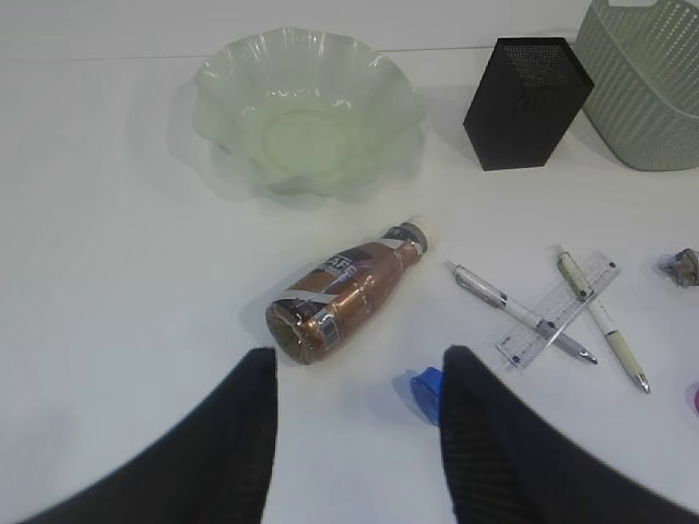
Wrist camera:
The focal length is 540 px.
offset from gripper axis to the blue pencil sharpener (metres) = right: 0.052, then down: 0.168
L/R offset to the coffee bottle (metres) = left: 0.007
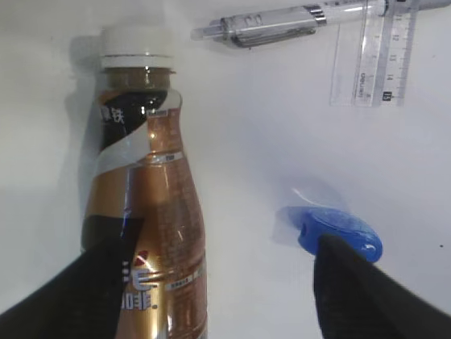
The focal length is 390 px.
L/R offset to the bottle (metres) = left: 0.028
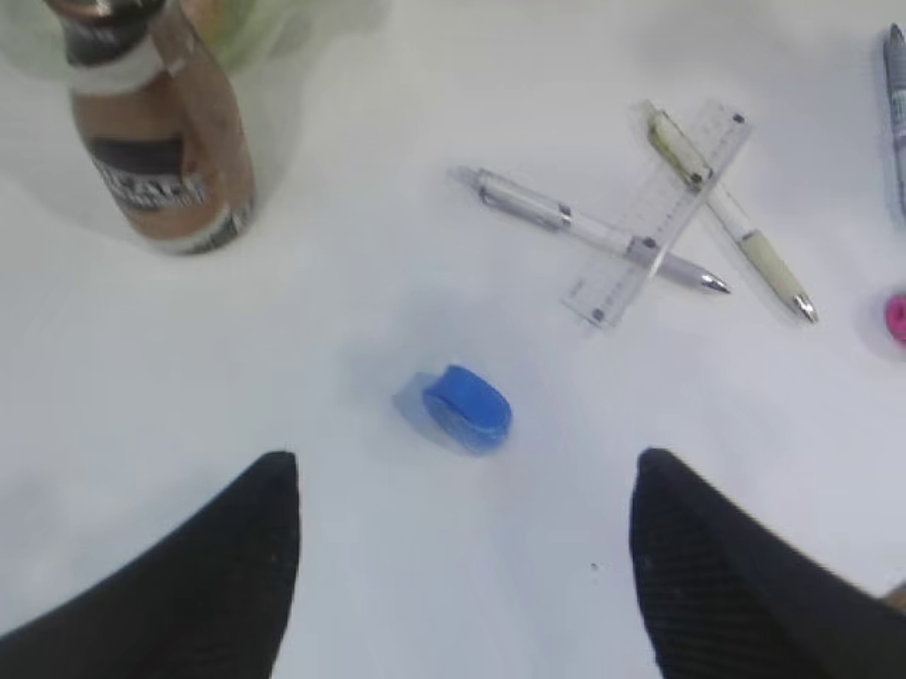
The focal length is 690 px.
L/R offset to the blue pencil sharpener near (467,408) (metres) = right: 0.002
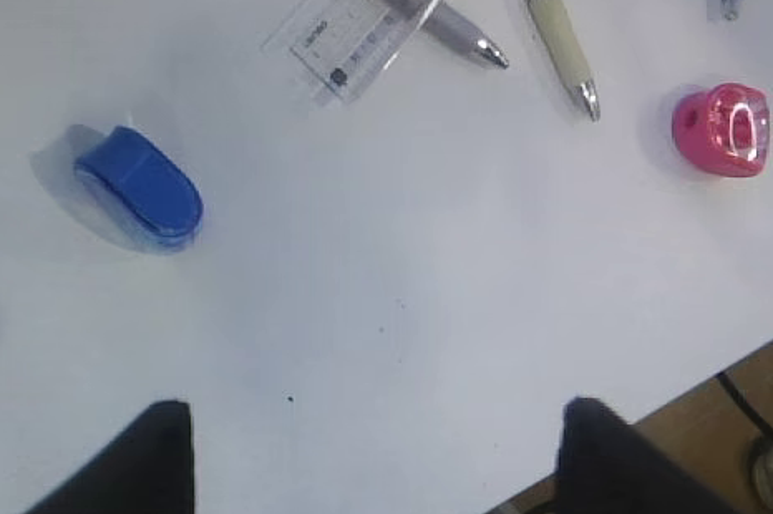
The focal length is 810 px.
L/R offset to the blue pencil sharpener (metres) = left: 0.065
